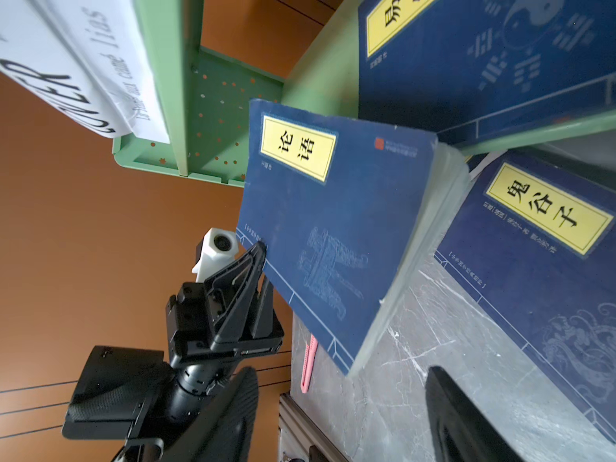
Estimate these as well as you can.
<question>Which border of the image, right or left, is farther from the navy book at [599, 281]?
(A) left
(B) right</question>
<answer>A</answer>
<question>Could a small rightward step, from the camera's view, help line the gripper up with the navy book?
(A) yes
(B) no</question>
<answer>A</answer>
